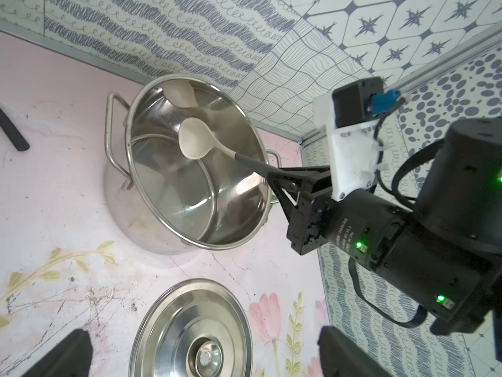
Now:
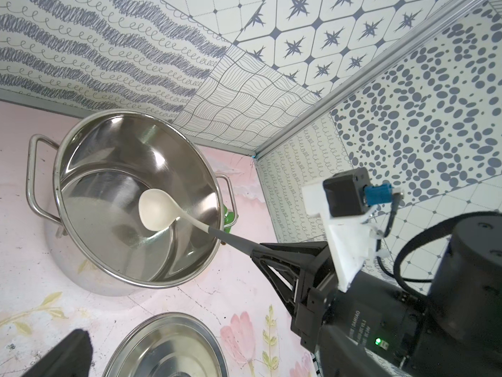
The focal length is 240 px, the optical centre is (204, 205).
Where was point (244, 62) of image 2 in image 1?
[310, 38]
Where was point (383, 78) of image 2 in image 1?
[466, 69]
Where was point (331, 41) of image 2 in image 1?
[412, 21]
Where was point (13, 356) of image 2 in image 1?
[72, 287]
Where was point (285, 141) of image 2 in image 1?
hidden
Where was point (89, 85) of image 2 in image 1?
[153, 51]
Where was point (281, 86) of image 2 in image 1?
[345, 69]
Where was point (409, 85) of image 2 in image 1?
[498, 79]
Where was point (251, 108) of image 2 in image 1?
[307, 91]
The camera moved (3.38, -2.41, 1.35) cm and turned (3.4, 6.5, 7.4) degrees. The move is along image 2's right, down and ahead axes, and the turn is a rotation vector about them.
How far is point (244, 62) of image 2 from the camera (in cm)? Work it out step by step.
Same point in image 1: (310, 38)
Lens distortion: small, but non-square pixels can throw off triangulation
Depth by eye ≈ 53.2 cm
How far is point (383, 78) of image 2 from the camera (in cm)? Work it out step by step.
Same point in image 1: (466, 69)
Lens distortion: small, but non-square pixels can throw off triangulation
Depth by eye ≈ 63.1 cm
